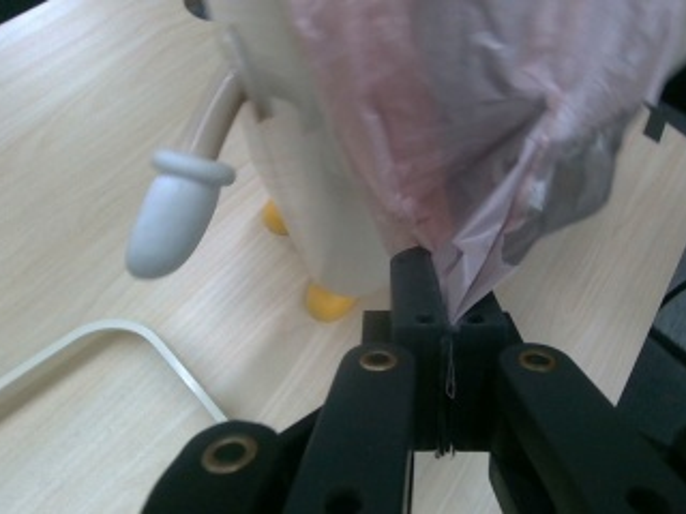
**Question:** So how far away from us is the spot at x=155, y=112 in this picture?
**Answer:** approximately 406 millimetres

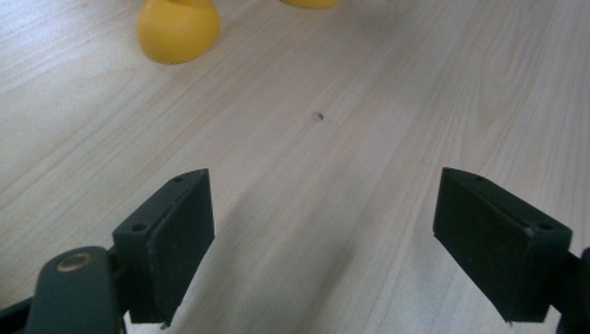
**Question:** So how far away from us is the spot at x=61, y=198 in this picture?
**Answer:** approximately 116 millimetres

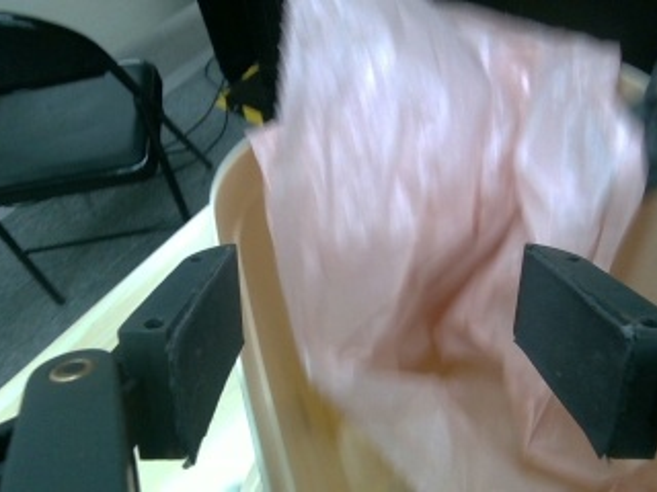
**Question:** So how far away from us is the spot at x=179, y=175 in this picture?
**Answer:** approximately 1477 millimetres

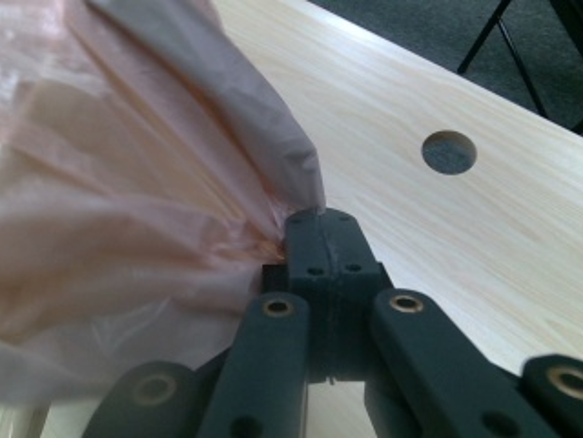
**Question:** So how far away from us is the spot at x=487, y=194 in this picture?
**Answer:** approximately 356 millimetres

